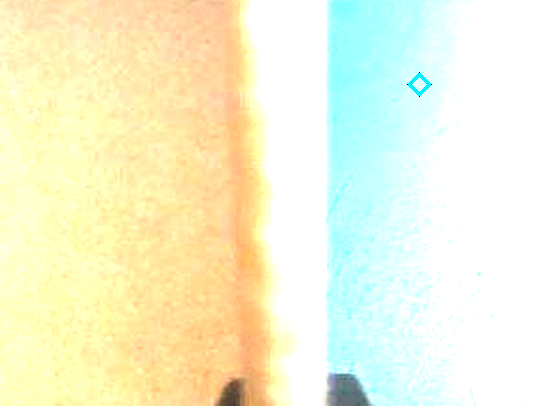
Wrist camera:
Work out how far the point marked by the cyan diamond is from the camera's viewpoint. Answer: 48.0 centimetres
